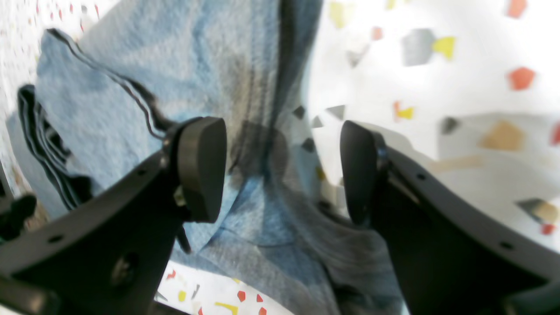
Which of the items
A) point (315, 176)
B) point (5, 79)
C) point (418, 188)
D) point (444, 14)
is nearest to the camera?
point (418, 188)

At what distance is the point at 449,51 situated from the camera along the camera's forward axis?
0.090 metres

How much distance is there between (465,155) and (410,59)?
0.045m

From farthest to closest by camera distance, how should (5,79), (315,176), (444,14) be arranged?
(5,79), (315,176), (444,14)

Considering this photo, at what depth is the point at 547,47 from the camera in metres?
0.077

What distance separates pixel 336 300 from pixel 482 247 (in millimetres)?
85

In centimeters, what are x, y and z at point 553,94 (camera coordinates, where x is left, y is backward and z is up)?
(-9.3, -7.9, 2.1)

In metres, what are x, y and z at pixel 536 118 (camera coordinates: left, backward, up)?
(-0.090, -0.083, 0.014)

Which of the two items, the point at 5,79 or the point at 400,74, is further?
the point at 5,79

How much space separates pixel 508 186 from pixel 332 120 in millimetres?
75

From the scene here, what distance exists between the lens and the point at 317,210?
0.116 metres

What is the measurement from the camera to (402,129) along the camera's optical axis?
106 millimetres

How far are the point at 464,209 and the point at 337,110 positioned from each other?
70 mm

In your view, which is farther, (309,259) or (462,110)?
(309,259)

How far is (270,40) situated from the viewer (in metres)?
0.104

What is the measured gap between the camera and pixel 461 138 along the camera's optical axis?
9.6 cm

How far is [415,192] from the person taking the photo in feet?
0.220

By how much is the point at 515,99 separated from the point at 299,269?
11.4 centimetres

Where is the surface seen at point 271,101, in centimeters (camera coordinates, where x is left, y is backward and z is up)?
(0.4, -10.9, 2.5)

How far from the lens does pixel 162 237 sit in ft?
0.259

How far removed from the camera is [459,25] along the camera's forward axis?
8.7 cm

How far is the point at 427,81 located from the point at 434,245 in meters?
0.067
